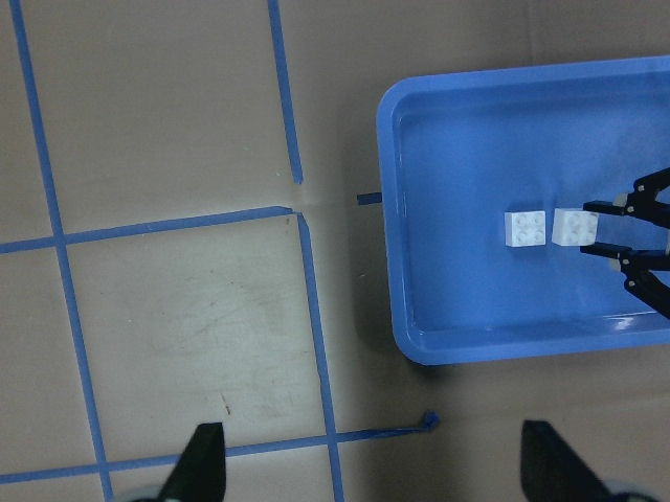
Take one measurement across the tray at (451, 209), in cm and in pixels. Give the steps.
True size ≈ 26.5 cm
Edges: (520, 68), (544, 355)
Apparent size = √((544 - 520)² + (355 - 68)²) = 288 px
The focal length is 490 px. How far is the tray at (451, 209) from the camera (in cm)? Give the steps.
Depth = focal length × true size / apparent size = 490 × 26.5 / 288 = 45.1 cm
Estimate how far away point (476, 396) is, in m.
0.498
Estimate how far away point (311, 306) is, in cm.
48.6
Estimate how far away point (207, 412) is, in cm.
49.7
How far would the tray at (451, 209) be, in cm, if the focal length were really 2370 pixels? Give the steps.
Depth = focal length × true size / apparent size = 2370 × 26.5 / 288 = 218.1 cm
